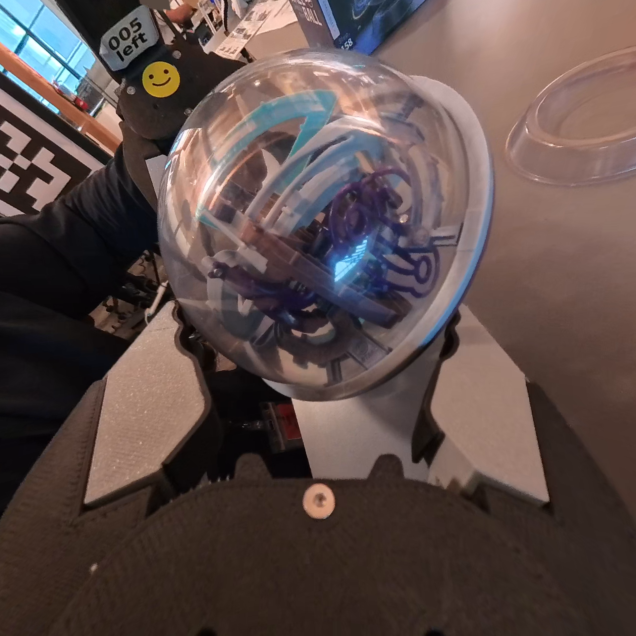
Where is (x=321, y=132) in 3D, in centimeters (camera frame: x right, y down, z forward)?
(0.1, -6.7, 9.6)

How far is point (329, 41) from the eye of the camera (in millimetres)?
396

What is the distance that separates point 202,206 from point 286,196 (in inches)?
1.37

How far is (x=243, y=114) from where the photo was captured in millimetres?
105

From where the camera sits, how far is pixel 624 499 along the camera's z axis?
123 millimetres

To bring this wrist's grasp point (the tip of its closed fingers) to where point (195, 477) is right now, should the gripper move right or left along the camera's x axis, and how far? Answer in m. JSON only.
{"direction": "left", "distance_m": 0.030}

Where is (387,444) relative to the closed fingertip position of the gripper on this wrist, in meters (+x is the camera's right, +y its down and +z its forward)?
(0.049, 0.102, 0.032)

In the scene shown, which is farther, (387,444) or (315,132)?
(387,444)

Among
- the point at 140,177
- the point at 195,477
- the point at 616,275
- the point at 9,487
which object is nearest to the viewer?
the point at 195,477

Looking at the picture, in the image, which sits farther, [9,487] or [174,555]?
[9,487]

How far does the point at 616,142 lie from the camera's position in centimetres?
16.8

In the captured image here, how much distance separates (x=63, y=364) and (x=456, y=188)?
0.387 meters

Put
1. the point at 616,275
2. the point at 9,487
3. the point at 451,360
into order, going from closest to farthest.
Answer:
the point at 451,360 < the point at 616,275 < the point at 9,487

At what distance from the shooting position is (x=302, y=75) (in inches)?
4.16

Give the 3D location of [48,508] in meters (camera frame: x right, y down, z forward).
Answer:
(-0.052, 0.037, 0.052)

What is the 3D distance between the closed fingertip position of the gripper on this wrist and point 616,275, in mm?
175

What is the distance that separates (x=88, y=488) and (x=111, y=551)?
1.5 centimetres

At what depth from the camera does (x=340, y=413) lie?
8.32 inches

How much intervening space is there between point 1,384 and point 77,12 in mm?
294

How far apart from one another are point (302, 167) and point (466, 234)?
6.1 cm

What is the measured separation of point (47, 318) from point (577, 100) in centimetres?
53.9

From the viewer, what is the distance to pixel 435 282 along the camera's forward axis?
93 mm

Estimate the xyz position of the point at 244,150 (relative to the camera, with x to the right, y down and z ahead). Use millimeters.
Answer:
(-28, -63, 101)

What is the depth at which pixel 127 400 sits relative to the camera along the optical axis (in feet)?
0.241

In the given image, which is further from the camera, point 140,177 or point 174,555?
point 140,177

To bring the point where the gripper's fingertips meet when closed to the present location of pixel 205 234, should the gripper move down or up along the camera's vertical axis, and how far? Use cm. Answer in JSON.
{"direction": "up", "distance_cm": 1.8}

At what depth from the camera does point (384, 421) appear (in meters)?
0.192
